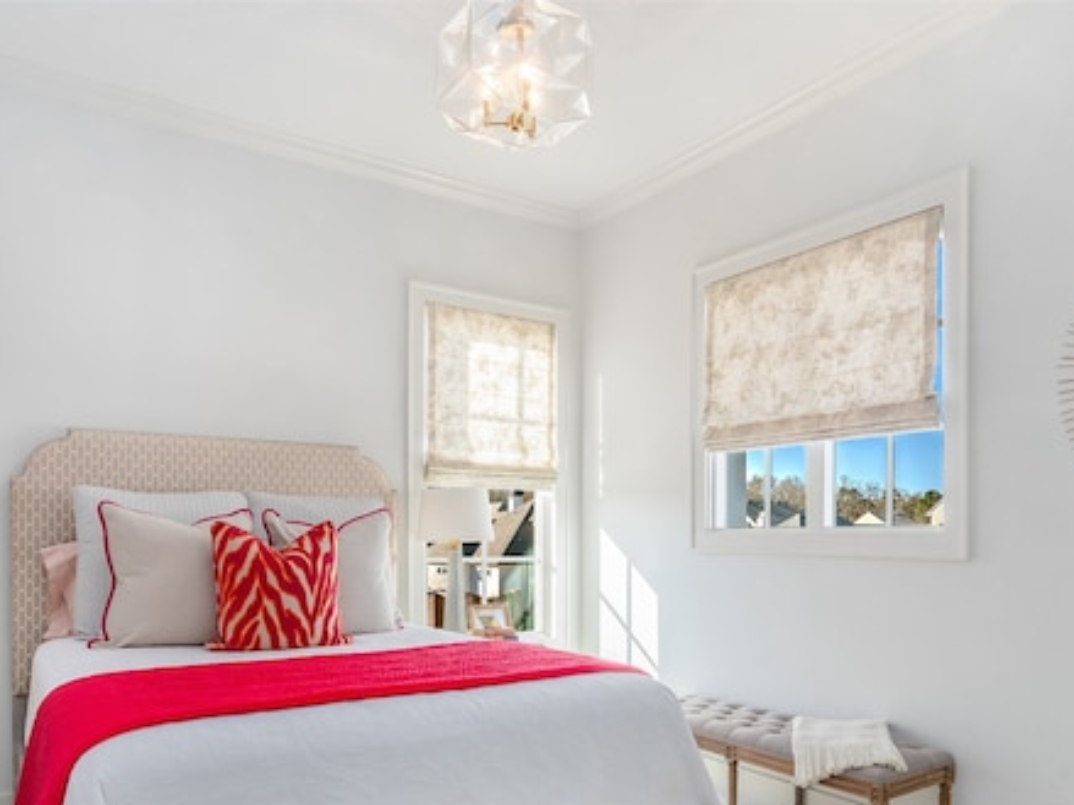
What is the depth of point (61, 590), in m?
3.170
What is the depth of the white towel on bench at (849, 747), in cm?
278.9
